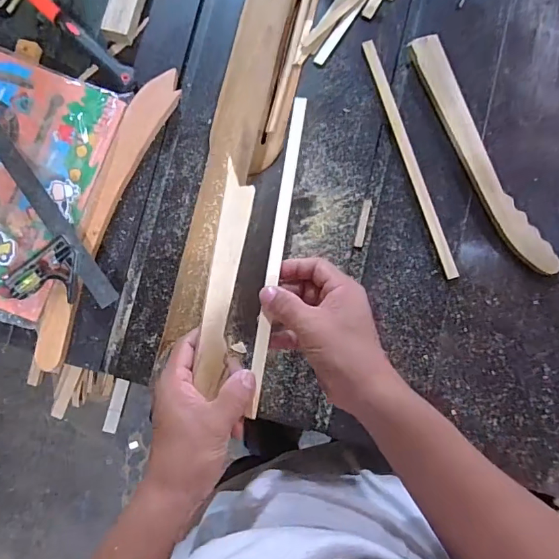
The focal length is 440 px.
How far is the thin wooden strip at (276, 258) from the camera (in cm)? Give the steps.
Edge pixels: (301, 98), (250, 417)
Real size ≈ 30.2 cm
Size in pixels = sqrt((301 - 250)^2 + (417 - 98)^2) = 323 px
Distance from the camera = focal length * real size / size in pixels = 440 * 30.2 / 323 = 41.1 cm
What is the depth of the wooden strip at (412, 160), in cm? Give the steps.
Edge pixels: (365, 40), (453, 280)
Real size ≈ 30.9 cm
Size in pixels = sqrt((453 - 365)^2 + (280 - 40)^2) = 256 px
Distance from the camera = focal length * real size / size in pixels = 440 * 30.9 / 256 = 53.1 cm
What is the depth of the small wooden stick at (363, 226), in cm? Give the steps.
Edge pixels: (368, 198), (357, 248)
Real size ≈ 6.3 cm
Size in pixels = sqrt((368 - 357)^2 + (248 - 198)^2) = 51 px
Distance from the camera = focal length * real size / size in pixels = 440 * 6.3 / 51 = 54.4 cm
